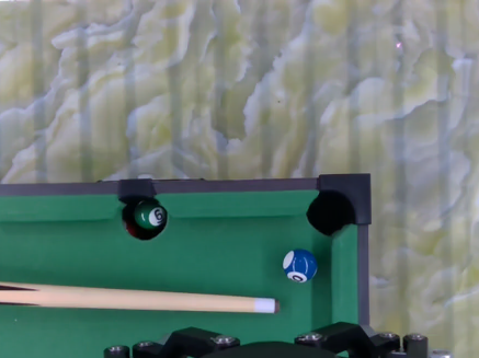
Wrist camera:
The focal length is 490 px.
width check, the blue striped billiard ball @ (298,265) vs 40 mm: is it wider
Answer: no
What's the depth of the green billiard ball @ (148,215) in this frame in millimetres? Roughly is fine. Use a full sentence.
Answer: The green billiard ball @ (148,215) has a depth from the camera of 393 mm.
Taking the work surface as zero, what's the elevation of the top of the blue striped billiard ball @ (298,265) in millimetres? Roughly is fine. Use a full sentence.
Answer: Measured up from the work surface, the highest point of the blue striped billiard ball @ (298,265) is at 25 mm.
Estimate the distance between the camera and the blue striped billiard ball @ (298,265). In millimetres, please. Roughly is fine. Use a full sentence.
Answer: Along the camera's viewing axis, the blue striped billiard ball @ (298,265) is 369 mm out.
